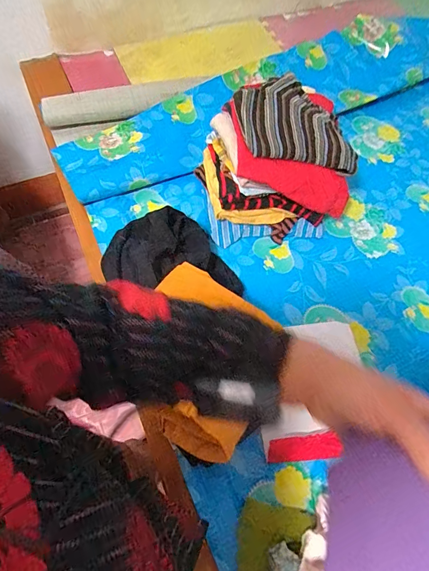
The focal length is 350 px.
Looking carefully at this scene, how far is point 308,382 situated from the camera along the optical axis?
28.3cm

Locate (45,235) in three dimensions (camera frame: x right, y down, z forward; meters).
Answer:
(-0.792, -0.235, 1.665)

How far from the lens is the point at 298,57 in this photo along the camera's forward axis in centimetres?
108.0

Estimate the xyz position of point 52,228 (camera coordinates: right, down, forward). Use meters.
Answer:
(-0.754, -0.268, 1.648)

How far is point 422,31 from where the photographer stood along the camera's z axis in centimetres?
115.1

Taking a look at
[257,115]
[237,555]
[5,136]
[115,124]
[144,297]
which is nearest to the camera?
[144,297]

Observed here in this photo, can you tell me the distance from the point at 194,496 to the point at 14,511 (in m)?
0.503

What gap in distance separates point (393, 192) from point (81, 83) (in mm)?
1016

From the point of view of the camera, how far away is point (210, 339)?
30.2 centimetres

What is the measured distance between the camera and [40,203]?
5.092 feet

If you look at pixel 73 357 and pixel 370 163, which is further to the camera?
pixel 370 163

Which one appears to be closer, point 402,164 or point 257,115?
point 257,115

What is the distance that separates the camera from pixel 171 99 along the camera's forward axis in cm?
100.1

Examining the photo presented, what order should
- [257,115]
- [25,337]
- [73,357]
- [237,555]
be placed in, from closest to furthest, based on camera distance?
1. [25,337]
2. [73,357]
3. [237,555]
4. [257,115]

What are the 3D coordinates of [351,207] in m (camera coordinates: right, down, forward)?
(0.355, -0.202, 0.920)

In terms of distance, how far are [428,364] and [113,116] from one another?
3.310ft

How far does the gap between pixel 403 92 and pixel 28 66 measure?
3.925 ft

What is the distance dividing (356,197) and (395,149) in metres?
0.256

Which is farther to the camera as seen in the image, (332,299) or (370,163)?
(370,163)

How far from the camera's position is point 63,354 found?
25.8 centimetres

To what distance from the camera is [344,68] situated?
111.2cm

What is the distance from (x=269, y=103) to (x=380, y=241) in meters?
0.429

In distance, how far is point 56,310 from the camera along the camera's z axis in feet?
0.864
